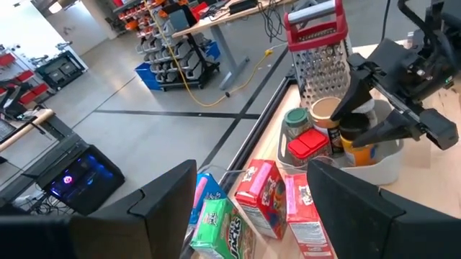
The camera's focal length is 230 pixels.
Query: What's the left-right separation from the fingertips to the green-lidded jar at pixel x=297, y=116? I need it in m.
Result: right 0.111 meters
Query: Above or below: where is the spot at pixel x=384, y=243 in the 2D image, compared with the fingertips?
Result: below
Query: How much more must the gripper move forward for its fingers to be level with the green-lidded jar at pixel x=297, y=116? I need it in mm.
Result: 328 millimeters
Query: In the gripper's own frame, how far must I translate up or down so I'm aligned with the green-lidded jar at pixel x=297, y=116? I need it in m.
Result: down 0.067 meters
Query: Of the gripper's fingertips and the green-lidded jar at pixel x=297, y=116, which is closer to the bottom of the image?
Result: the gripper's fingertips
